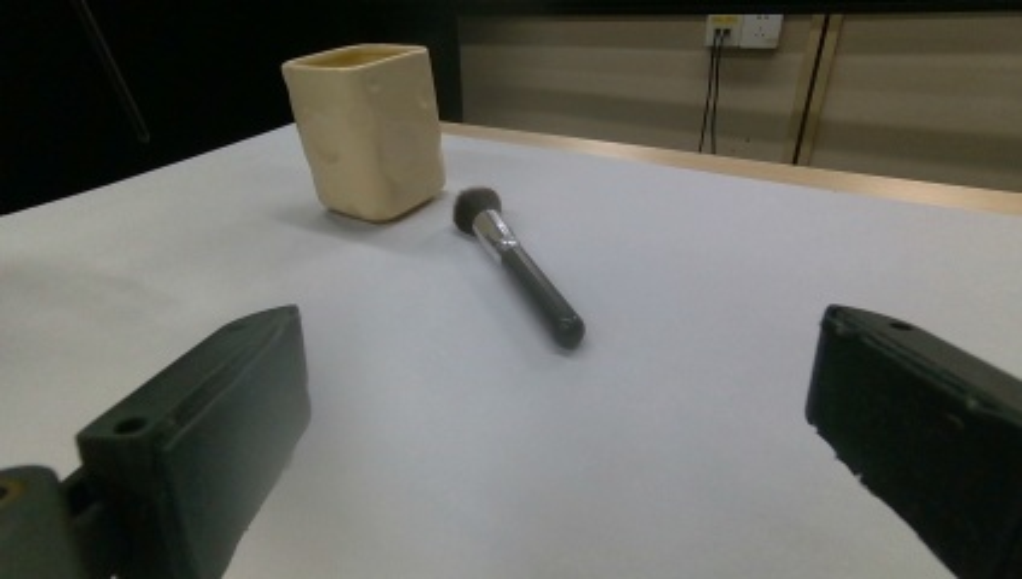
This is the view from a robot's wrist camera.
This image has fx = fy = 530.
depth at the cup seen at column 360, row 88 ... 33cm
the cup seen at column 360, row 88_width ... 10cm
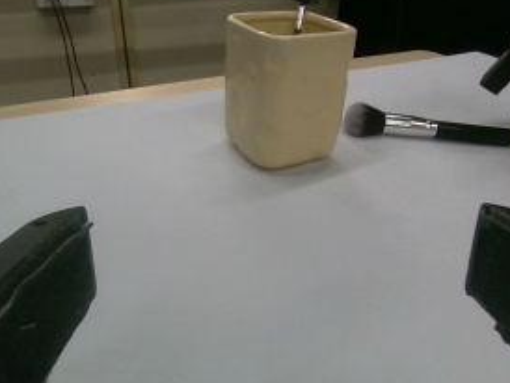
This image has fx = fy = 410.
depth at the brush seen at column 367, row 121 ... 39cm
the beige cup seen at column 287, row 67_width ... 10cm
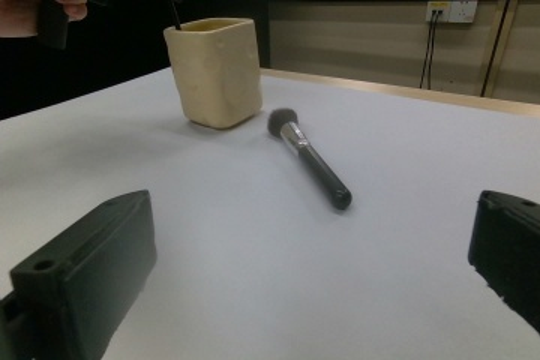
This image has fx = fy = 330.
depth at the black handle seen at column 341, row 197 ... 24cm
